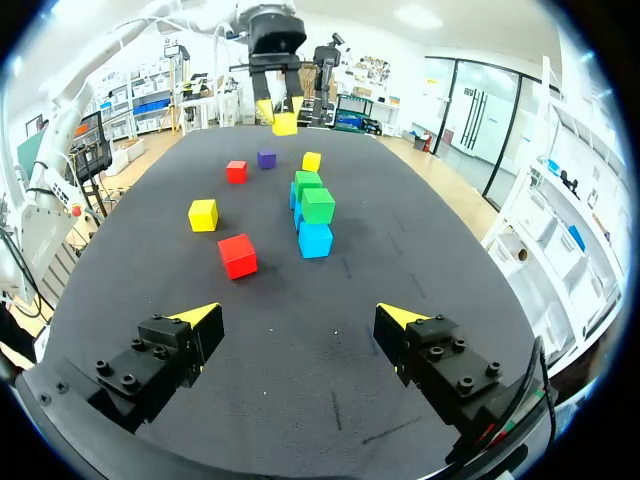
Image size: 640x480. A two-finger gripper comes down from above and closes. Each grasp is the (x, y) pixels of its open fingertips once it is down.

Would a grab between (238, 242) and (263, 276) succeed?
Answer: Yes

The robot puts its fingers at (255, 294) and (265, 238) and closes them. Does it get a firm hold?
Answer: No

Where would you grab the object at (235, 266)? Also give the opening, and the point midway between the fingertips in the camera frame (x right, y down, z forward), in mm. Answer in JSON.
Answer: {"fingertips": [[214, 270], [261, 255]], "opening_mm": 53, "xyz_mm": [-70, 31, 212]}

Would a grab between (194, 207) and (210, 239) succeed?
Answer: Yes

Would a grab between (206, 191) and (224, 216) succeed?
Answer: No

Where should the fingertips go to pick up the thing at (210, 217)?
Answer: [[187, 221], [224, 220]]

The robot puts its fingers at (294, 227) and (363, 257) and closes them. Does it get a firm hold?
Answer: No

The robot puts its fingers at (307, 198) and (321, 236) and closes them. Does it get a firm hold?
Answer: No

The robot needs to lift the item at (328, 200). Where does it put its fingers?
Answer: [[291, 224], [338, 222]]

